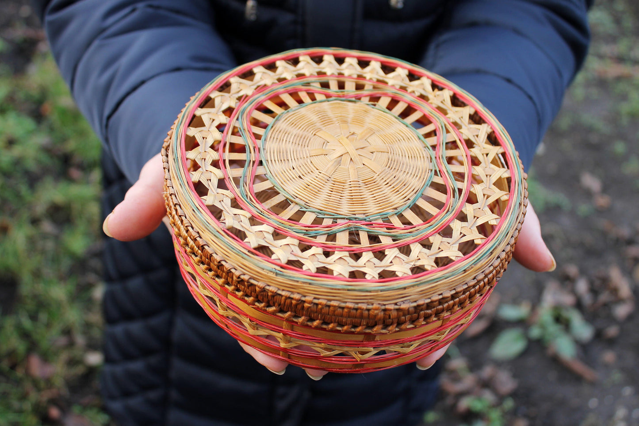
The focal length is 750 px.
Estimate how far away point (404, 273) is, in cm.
46.7
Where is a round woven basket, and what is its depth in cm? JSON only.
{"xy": [341, 207], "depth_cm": 49.8}
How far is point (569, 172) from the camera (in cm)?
119.0
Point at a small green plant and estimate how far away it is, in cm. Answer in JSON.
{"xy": [541, 330], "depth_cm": 94.9}
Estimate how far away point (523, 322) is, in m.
0.963
